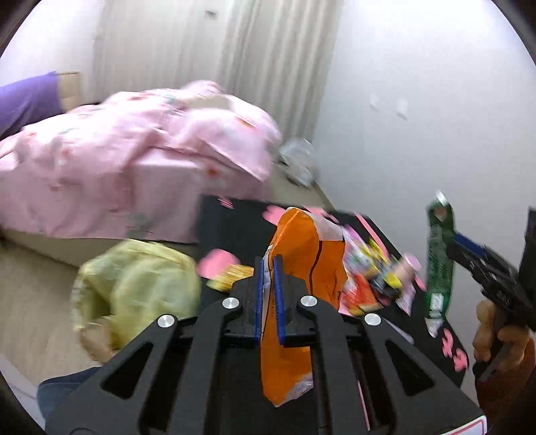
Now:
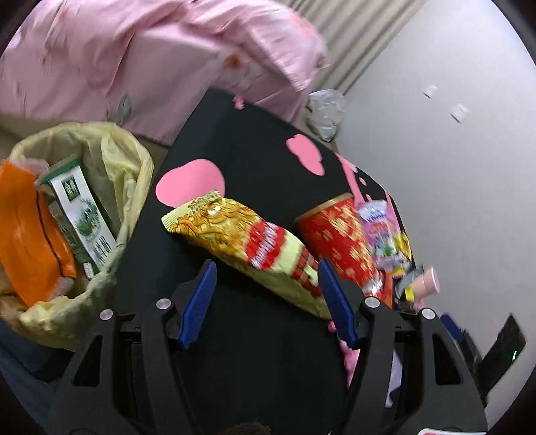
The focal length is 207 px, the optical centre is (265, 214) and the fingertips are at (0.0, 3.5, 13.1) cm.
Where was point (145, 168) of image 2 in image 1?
[189, 265]
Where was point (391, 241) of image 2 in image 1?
[359, 252]
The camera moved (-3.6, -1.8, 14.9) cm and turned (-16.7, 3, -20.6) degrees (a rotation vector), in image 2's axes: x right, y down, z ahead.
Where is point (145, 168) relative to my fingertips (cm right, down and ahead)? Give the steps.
Match in image 1: (189, 265)
Lens distortion: too large to triangulate
Estimated depth ≈ 15.6 cm
Right of the camera ≈ -10.5 cm
Down from the camera ≈ -4.0 cm
Offset = (right, down, depth) - fingertips = (-10.5, -4.0, 15.6) - (0.0, 3.5, 13.1) = (-10.5, -7.5, 2.5) cm
Would the fingertips close on that exact spot? no
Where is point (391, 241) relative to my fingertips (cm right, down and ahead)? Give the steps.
Match in image 1: (359, 252)
Lens distortion: too large to triangulate
Estimated depth ≈ 26.3 cm
Right of the camera ≈ 18.7 cm
Down from the camera ≈ 4.0 cm
Offset = (right, down, depth) - fingertips = (18.7, 4.0, 26.3) - (0.0, 3.5, 13.1) = (18.7, 0.5, 13.2) cm
Would the fingertips close on that exact spot? no
